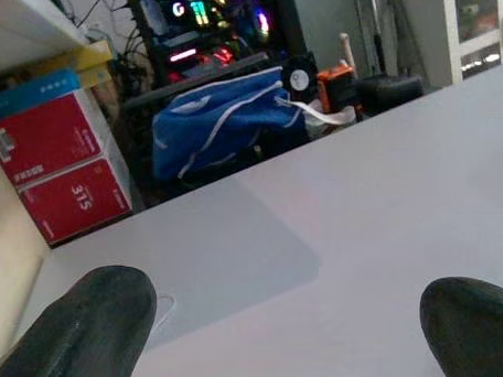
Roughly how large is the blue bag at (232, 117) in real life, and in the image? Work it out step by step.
True size ≈ 27.1 cm
Endpoints: (153, 146), (288, 97)
Size in the image = √((288 − 153)² + (146 − 97)²) = 144 px
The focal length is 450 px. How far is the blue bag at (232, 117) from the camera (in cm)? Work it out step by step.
Depth = focal length × true size / size in the image = 450 × 27.1 / 144 = 84.7 cm
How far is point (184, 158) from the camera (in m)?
0.83
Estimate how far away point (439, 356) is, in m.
0.10
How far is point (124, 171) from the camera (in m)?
0.91
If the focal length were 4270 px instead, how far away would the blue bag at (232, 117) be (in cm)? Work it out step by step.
Depth = focal length × true size / size in the image = 4270 × 27.1 / 144 = 803.6 cm
